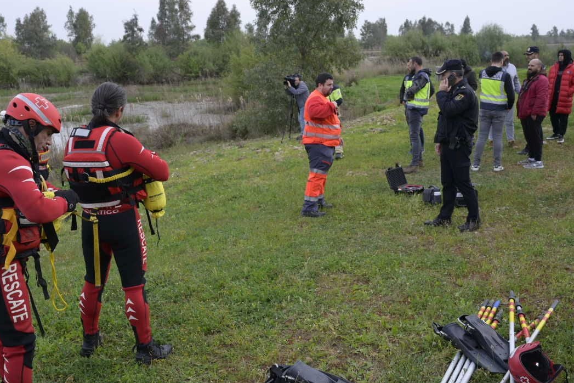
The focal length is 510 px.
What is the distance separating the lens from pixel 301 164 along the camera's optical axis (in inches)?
487

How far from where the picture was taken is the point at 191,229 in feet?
27.4

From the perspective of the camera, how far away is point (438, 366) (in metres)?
4.13

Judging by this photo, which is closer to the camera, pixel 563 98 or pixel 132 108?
pixel 563 98

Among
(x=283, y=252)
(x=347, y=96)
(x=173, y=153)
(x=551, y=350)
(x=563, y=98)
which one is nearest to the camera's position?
(x=551, y=350)

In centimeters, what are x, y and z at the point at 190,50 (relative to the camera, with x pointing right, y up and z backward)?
(-946, 1382, -4861)

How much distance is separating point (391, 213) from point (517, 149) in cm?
530

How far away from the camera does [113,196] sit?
401 cm

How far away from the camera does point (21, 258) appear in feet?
11.5

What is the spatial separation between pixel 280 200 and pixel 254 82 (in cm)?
1237

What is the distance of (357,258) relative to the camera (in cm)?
624

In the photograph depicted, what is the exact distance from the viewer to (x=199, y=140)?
810 inches

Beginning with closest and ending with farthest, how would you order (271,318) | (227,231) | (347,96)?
(271,318)
(227,231)
(347,96)

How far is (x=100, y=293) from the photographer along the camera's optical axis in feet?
14.2

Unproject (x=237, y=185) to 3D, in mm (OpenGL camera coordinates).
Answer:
(-1089, 132, -11033)

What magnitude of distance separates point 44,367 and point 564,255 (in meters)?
5.59

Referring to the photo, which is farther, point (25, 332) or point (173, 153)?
point (173, 153)

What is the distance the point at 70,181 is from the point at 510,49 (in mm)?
37559

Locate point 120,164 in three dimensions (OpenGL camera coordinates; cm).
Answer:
(-131, 22, -393)

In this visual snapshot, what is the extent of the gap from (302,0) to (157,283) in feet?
58.2

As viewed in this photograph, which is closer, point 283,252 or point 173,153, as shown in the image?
point 283,252

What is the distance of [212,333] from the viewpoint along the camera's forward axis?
16.1 feet

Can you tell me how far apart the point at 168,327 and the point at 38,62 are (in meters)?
49.3
